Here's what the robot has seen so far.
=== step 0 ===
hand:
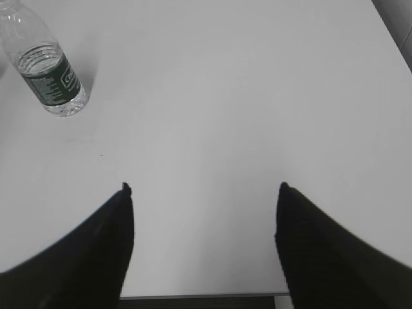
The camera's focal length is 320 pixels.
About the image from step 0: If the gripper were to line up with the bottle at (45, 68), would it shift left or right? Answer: left
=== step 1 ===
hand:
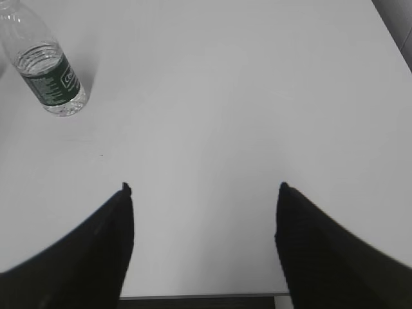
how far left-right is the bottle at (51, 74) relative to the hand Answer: 18.5 cm left
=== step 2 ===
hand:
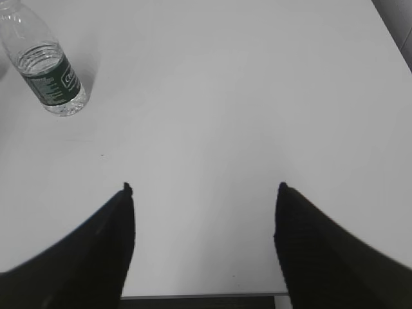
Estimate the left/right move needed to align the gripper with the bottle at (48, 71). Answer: 18.6 cm left
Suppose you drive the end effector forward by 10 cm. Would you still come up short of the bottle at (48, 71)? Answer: yes
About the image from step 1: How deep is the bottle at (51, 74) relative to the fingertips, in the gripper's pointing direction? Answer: 30.1 cm
